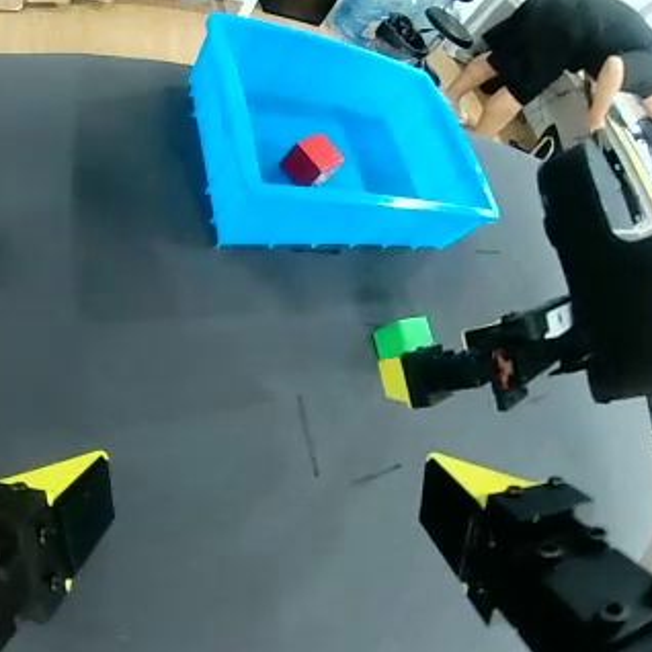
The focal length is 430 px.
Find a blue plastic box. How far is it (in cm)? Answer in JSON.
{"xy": [271, 87], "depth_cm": 33.3}
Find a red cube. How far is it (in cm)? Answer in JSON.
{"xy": [312, 160], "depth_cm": 29.3}
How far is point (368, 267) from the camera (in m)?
0.322
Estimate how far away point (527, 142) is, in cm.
228.3
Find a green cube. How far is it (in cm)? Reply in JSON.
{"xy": [402, 335], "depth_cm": 27.6}
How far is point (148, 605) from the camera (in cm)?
17.6
